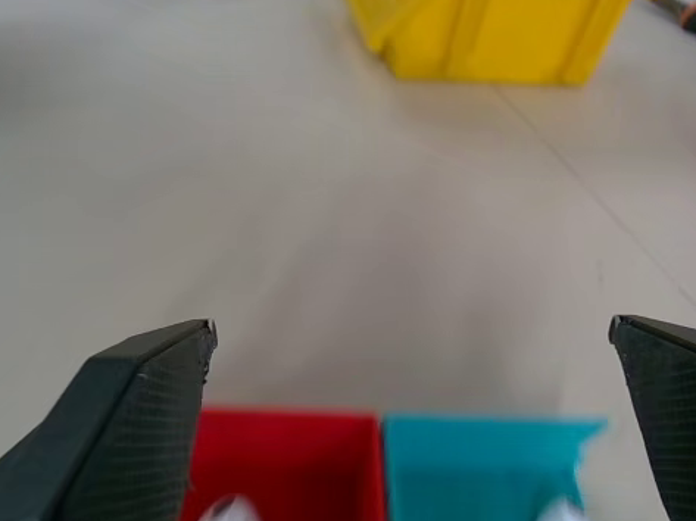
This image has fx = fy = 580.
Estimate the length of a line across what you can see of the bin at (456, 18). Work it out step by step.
Actual size ≈ 17.5 cm
Opposite edges: (355, 18), (620, 18)
Apparent size = 620 - 355 = 265 px
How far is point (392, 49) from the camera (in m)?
0.36
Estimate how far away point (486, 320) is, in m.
0.26
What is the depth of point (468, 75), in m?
0.38
